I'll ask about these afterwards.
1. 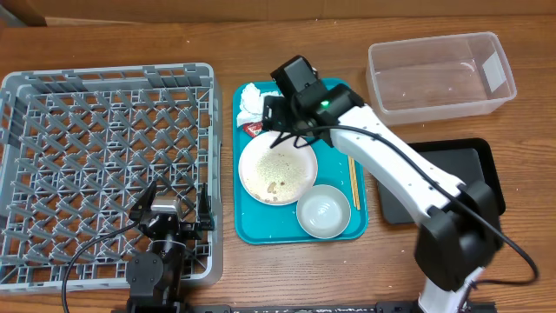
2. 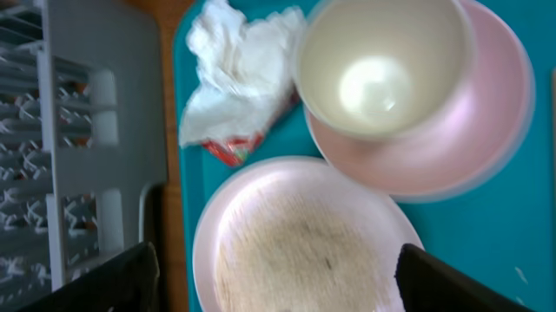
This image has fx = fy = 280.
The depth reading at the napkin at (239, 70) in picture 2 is 9 inches.
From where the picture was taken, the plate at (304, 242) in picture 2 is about 9 inches away.
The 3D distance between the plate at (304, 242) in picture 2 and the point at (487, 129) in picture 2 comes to 6 inches.
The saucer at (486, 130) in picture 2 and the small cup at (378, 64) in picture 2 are 3 inches apart.
